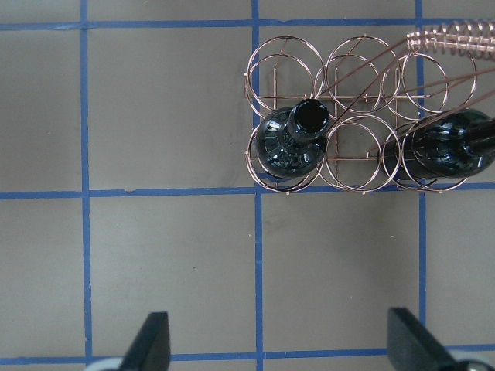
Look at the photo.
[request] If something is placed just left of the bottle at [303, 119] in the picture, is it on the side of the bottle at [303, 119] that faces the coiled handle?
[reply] no
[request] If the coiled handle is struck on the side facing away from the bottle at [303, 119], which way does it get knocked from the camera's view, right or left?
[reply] left
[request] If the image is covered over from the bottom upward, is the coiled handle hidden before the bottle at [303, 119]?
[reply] no
